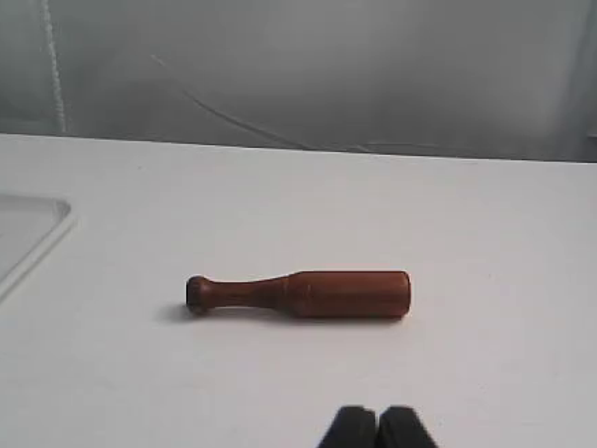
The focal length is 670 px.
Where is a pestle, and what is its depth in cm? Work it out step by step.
Location: (300, 293)
Edge pixels: (186, 295), (410, 295)
Apparent span = 410 - 186 = 224 px
Physical span ~ 14.7 cm
Distance from the camera = focal length * physical span / apparent span = 670 * 14.7 / 224 = 44.0 cm
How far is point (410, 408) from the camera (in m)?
0.390
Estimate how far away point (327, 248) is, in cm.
53.7
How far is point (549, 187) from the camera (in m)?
0.663
